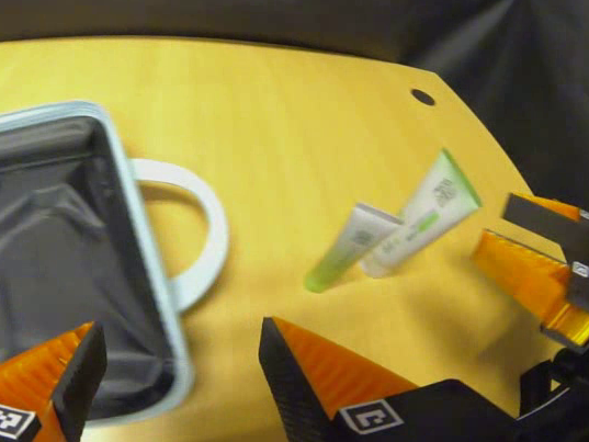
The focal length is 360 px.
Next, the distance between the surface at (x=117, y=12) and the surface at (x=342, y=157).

460 mm

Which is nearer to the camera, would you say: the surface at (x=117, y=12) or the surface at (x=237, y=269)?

The surface at (x=237, y=269)

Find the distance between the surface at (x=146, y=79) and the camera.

437 mm

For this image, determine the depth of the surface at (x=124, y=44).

483 mm

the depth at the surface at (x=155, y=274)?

209 mm

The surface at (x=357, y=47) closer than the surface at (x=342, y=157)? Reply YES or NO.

NO

